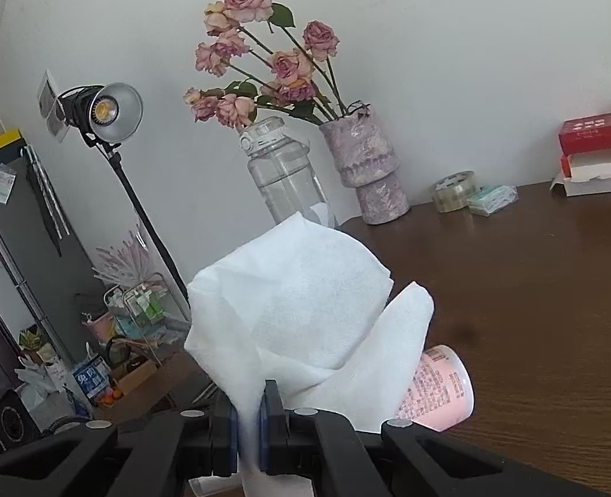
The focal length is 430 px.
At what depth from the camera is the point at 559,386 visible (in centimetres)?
29.0

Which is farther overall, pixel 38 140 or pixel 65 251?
pixel 65 251

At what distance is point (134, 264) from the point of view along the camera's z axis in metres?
2.074

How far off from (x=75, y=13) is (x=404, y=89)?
1395 mm

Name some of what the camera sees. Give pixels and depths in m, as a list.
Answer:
- white wipe (300, 307): 0.148 m
- worktop (573, 313): 0.359 m

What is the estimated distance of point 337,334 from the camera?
0.150 metres

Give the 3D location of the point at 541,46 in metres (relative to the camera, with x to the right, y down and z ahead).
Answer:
(0.412, -0.347, 0.600)

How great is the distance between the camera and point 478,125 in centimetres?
75.5

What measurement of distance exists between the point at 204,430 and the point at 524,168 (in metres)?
0.799

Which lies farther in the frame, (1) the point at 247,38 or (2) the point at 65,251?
(2) the point at 65,251

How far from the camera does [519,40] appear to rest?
62.2cm

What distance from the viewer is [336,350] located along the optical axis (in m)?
0.148

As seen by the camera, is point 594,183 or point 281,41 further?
point 281,41

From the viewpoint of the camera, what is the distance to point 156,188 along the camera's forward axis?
1586mm

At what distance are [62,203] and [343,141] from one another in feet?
7.877

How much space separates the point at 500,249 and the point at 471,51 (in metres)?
0.383

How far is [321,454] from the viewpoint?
0.257 ft

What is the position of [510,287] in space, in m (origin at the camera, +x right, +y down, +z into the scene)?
(0.237, 0.040, 0.456)
